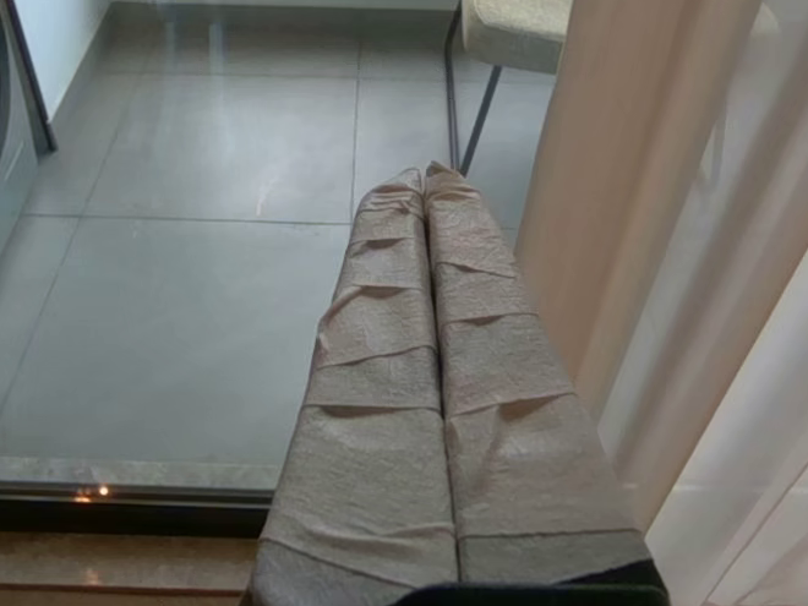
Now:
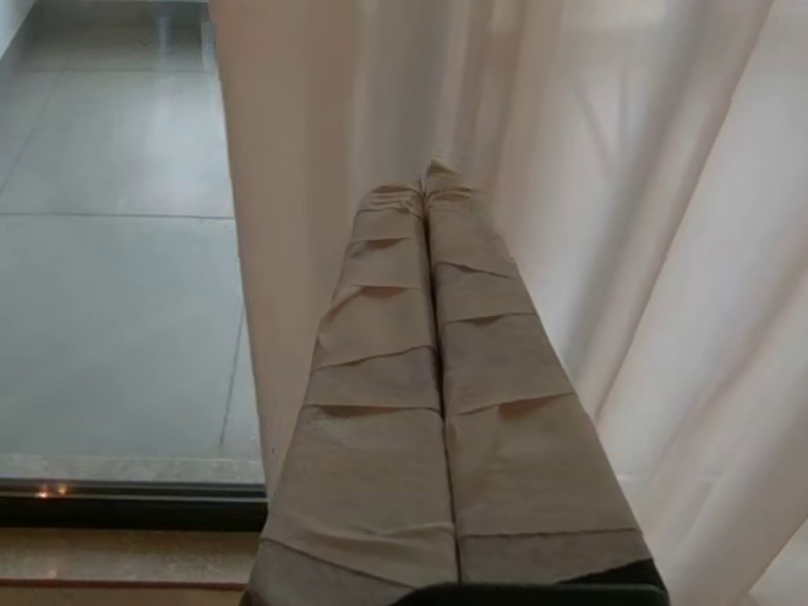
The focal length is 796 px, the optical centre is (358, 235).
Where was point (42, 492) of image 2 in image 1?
[171, 497]
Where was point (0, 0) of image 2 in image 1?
[81, 3]
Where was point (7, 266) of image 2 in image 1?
[105, 269]
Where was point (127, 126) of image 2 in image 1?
[211, 129]
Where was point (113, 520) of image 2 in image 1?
[242, 524]
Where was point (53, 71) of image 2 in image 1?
[131, 74]
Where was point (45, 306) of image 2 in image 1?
[148, 310]
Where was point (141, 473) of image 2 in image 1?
[266, 477]
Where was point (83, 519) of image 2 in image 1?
[212, 523]
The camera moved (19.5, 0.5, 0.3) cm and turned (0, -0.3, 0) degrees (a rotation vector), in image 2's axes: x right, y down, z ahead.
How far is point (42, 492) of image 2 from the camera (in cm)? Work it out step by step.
Match in image 1: (171, 497)
Lens distortion: small
With the camera's turn undone = (171, 497) rotated by (0, 0.3, 0) degrees = (175, 497)
Shift in x = 175 − 42 = 133 px
Pixels from centre = 175 − 358 = -183 px
Depth = (focal length × move right − pixels from centre × move ahead) ÷ shift = (796 × 19.5 − (-183) × 0.3) ÷ 133 = (15522 − (-54.9)) ÷ 133 = 15576.9 ÷ 133 = 117.1 cm
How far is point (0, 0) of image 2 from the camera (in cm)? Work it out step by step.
Match in image 1: (81, 3)
Lens distortion: small
With the camera's turn undone = (81, 3) rotated by (0, 0.3, 0) degrees = (86, 3)
Shift in x = 86 − 0 = 86 px
Pixels from centre = 86 − 358 = -272 px
Depth = (focal length × move right − pixels from centre × move ahead) ÷ shift = (796 × 19.5 − (-272) × 0.3) ÷ 86 = (15522 − (-81.6)) ÷ 86 = 15603.6 ÷ 86 = 181.4 cm
